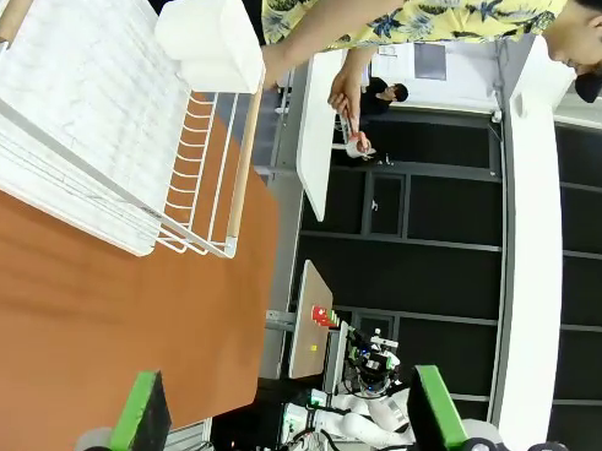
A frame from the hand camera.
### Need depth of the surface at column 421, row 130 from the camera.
4.18 m

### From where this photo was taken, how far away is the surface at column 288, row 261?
3.81 m

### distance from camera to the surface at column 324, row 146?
1.70 m

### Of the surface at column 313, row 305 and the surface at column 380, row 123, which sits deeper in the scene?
the surface at column 380, row 123

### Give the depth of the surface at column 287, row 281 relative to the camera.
3.79 m

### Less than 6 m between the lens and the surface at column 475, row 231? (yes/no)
yes

